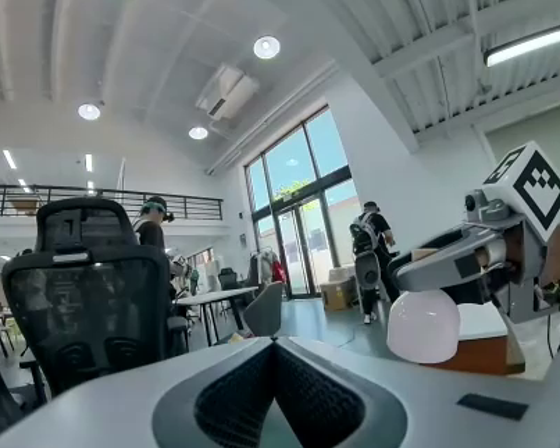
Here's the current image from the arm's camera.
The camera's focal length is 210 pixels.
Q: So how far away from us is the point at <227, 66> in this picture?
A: 12.5 feet
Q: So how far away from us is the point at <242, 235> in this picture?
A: 20.3 feet
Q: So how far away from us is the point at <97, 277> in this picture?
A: 1.5 feet
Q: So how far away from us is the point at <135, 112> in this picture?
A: 15.3 feet
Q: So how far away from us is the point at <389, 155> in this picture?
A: 11.1 feet
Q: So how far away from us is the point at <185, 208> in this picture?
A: 19.5 feet
